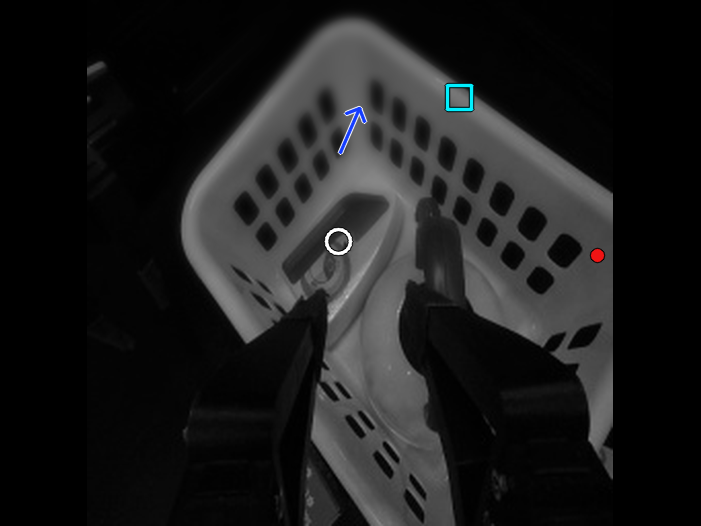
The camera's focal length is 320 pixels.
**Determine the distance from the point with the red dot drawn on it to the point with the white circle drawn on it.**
0.184 metres

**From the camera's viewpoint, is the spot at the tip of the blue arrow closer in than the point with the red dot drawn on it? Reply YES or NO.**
NO

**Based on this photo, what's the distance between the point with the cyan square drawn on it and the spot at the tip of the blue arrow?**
0.107 metres

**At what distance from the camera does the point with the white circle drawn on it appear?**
0.282 metres

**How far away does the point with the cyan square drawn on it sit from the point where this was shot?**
0.219 metres

